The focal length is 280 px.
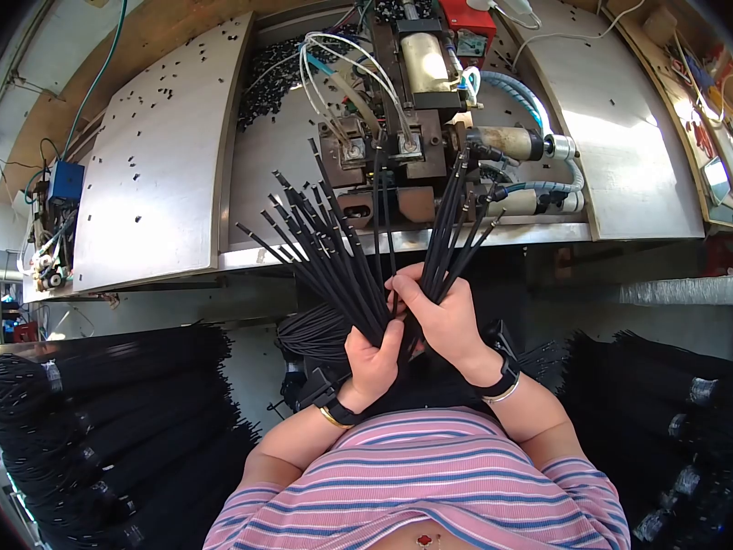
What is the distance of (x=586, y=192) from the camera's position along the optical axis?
279 mm

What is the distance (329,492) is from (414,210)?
0.914 feet

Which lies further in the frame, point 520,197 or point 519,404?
point 519,404

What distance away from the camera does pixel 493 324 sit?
32.7 cm

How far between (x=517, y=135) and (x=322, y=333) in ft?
1.267

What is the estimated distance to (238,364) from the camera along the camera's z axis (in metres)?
1.000

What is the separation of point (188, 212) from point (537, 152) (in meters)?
0.451

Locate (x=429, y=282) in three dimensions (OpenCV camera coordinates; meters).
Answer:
(0.061, 0.007, 0.265)

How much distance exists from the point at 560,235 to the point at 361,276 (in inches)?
10.29

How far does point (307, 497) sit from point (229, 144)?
48.0 centimetres

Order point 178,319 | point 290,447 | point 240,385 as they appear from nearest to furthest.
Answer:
point 290,447 < point 240,385 < point 178,319

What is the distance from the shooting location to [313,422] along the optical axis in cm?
34.4

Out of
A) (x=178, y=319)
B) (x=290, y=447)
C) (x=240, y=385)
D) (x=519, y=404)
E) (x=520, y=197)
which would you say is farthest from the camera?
(x=178, y=319)

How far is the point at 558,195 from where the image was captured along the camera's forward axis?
0.741ft

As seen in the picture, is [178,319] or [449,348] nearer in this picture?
[449,348]

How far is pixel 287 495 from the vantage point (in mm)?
199

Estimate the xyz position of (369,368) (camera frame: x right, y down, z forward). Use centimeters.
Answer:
(0.3, 10.5, 30.5)

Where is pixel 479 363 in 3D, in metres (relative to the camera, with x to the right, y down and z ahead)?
(0.121, 0.094, 0.273)

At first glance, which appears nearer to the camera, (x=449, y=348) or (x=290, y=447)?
(x=449, y=348)

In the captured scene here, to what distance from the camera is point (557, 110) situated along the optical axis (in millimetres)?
294

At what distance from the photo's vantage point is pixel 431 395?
1.300 ft

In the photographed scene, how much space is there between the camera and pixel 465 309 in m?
0.266

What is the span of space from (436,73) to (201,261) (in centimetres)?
37.3
